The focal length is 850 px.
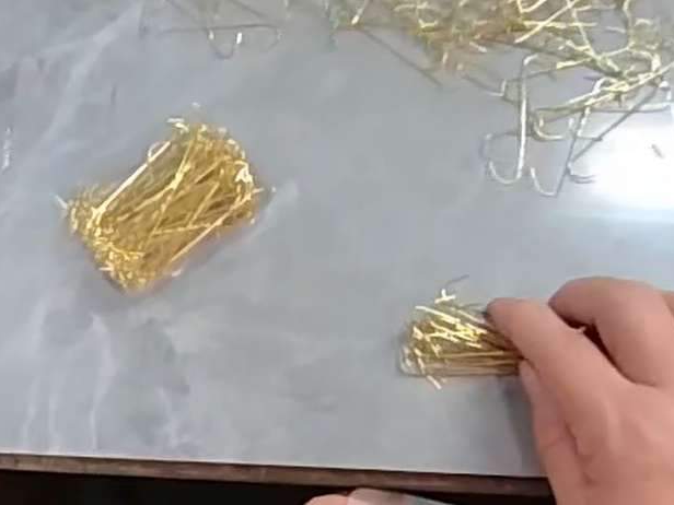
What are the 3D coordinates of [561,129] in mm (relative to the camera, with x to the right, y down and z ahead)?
(94, -52, 359)

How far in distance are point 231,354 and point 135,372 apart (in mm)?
38

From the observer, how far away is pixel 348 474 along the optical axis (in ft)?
1.050

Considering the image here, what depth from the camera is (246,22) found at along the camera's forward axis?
38.1 cm

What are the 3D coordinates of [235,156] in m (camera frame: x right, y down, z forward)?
(-0.041, -0.038, 0.338)

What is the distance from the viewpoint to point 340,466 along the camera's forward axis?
313 mm

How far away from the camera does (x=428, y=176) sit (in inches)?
13.94

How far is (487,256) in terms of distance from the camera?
13.42 inches

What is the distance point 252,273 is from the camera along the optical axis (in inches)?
13.34

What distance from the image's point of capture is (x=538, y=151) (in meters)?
0.355

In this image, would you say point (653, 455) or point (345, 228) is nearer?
point (653, 455)

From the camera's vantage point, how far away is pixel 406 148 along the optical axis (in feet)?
1.180

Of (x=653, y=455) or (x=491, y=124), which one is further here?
(x=491, y=124)

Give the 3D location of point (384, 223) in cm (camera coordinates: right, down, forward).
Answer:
(1.9, -1.2, 34.8)

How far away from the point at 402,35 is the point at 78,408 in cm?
21.0

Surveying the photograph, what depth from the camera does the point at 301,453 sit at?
1.028 ft

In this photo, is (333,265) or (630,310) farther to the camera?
(333,265)

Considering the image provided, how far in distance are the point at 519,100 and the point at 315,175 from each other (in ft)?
0.305

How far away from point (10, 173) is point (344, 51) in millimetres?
155

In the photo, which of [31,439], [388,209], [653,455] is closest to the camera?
[653,455]

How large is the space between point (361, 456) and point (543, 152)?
14.6cm

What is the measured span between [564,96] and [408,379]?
14.1cm

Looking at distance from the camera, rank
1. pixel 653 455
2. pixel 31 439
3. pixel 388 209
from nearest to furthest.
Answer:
pixel 653 455 → pixel 31 439 → pixel 388 209
